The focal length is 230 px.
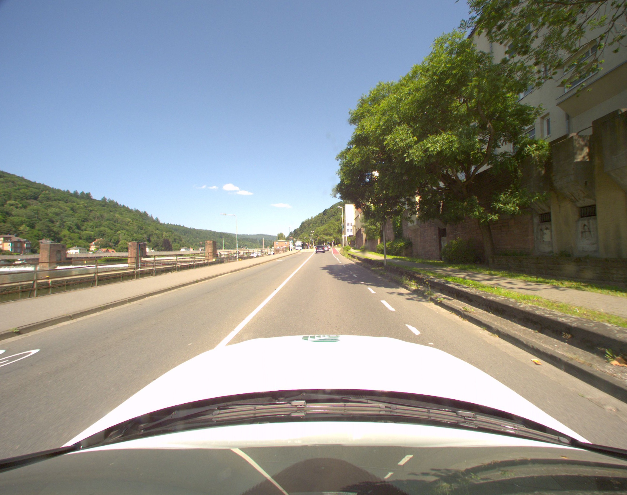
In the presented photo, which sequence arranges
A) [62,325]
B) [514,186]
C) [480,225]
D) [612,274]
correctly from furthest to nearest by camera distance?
[480,225]
[514,186]
[612,274]
[62,325]

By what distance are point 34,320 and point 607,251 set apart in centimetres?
1531

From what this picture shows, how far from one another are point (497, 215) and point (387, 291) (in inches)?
305

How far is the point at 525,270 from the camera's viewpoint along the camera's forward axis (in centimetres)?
877

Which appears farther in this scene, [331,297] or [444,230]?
[444,230]

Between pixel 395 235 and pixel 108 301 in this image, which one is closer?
pixel 108 301

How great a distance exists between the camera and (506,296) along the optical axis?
182 inches

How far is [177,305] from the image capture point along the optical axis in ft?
22.2

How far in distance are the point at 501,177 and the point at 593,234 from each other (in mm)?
4356

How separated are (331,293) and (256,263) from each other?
16.7 m

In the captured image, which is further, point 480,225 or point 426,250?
point 426,250

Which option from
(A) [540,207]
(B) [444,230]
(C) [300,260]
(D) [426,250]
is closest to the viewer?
(A) [540,207]

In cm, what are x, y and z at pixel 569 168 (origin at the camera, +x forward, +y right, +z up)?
(750, 805, 245)

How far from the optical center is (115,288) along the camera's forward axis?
357 inches

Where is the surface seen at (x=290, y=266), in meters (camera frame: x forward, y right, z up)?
(18.22, -2.10, -1.56)

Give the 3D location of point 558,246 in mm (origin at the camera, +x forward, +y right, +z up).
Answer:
(8500, 8702, -26)

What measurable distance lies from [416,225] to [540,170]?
11717mm

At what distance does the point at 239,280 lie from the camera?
11.6 metres

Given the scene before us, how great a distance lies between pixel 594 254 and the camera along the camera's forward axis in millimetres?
7379

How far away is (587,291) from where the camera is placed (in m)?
5.24

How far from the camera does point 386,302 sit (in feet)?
20.4

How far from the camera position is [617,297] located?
4575 millimetres

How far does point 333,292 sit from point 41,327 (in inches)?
273
